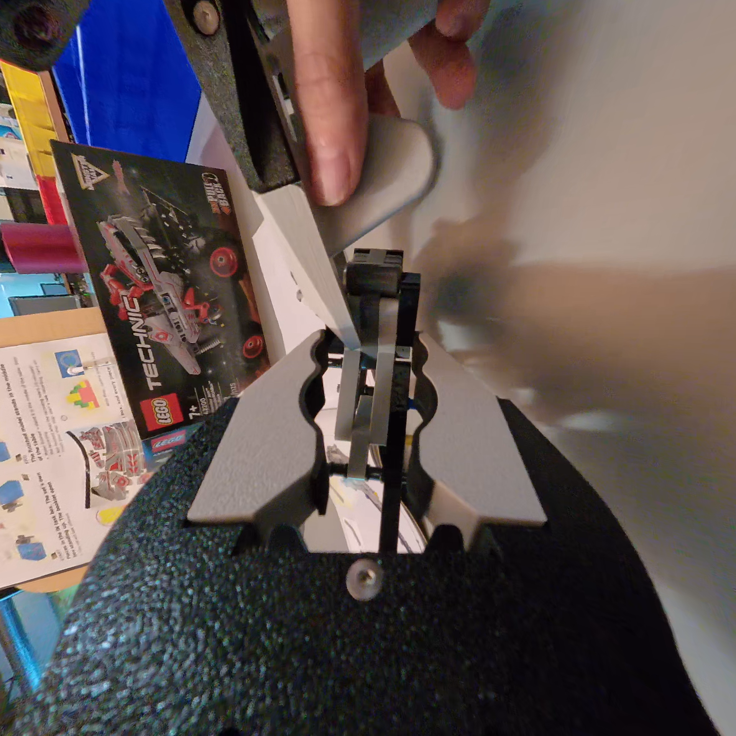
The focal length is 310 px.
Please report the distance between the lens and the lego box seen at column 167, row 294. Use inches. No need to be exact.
12
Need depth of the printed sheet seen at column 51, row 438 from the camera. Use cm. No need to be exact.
37
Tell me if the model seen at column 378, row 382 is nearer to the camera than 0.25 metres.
Yes
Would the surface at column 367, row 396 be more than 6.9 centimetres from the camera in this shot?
Yes
